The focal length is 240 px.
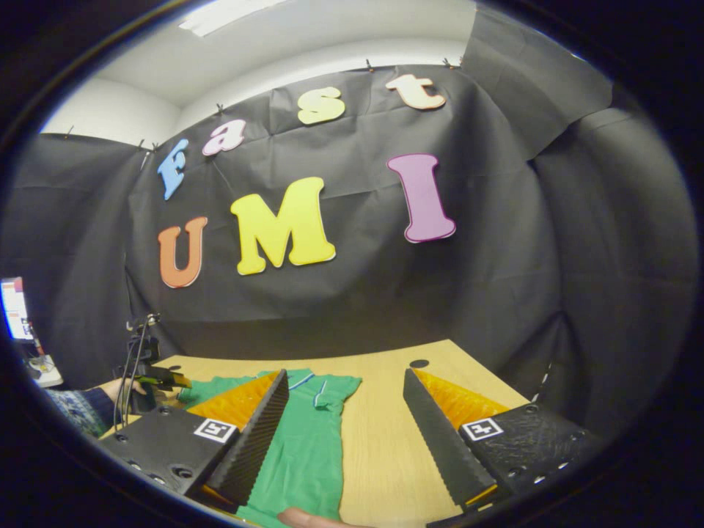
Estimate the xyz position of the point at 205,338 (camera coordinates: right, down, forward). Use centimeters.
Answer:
(-55.7, 31.8, 72.6)

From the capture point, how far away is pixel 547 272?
541mm

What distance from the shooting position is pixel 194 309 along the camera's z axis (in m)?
0.729

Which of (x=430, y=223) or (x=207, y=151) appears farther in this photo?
(x=207, y=151)

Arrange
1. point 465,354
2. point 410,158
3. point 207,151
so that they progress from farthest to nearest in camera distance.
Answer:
point 207,151
point 410,158
point 465,354

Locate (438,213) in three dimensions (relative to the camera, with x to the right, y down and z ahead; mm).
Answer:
(250, -168, 635)

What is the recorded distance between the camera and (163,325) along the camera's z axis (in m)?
0.739

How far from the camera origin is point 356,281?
2.235 ft

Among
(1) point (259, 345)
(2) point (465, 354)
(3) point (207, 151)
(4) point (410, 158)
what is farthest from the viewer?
(3) point (207, 151)

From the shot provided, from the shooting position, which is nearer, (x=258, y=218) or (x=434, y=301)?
(x=434, y=301)

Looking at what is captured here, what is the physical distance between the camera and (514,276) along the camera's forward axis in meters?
0.584

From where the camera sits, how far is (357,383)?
1.638ft

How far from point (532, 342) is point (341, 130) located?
106.4 cm

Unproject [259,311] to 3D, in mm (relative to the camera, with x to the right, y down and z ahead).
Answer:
(-304, 175, 713)

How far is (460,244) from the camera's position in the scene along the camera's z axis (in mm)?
642

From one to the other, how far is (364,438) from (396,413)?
0.311 ft

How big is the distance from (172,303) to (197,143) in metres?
0.893

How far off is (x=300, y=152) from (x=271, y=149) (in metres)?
0.135

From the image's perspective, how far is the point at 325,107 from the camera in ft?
2.520

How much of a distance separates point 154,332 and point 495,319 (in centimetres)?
136.5

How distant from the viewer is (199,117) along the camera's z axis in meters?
0.902

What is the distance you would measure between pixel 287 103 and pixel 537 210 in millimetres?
1117

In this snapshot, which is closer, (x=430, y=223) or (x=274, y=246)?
(x=430, y=223)
